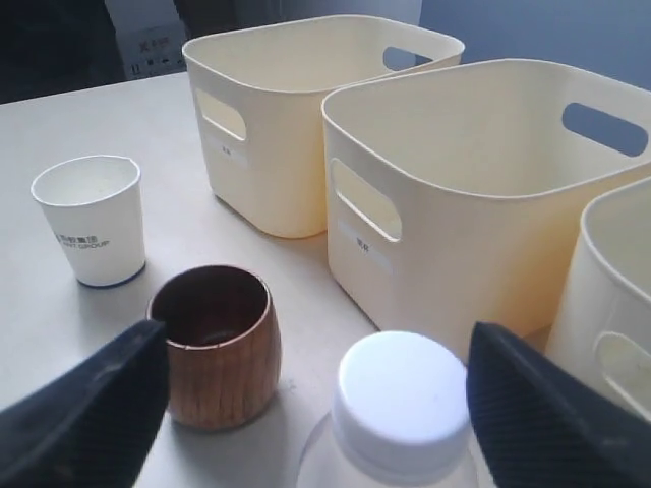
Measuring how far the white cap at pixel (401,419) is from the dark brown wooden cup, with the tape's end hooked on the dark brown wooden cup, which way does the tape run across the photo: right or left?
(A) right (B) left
(A) right

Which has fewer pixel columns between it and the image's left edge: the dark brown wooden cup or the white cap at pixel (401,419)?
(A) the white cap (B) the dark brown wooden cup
(B) the dark brown wooden cup

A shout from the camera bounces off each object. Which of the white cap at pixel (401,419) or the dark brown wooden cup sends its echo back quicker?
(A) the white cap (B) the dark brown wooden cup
(A) the white cap

